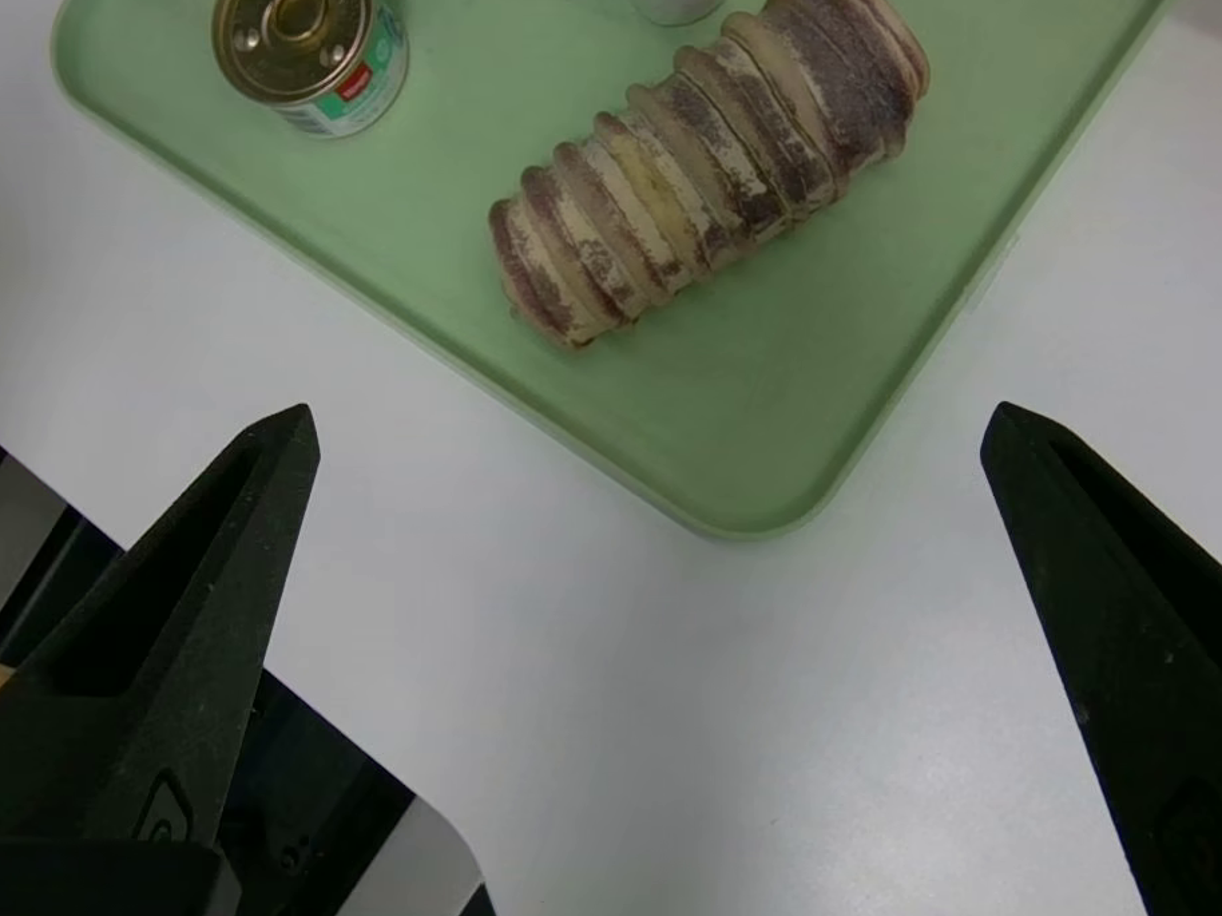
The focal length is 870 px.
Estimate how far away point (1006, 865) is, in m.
0.28
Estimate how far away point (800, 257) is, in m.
0.30
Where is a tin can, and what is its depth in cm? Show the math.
Pixel: (313, 54)
Endpoints: (217, 60), (407, 60)
Size in the image = 407 - 217 = 190 px
Real size ≈ 7.0 cm
Depth = focal length * real size / size in the image = 870 * 7.0 / 190 = 32.1 cm
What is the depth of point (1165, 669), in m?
0.07
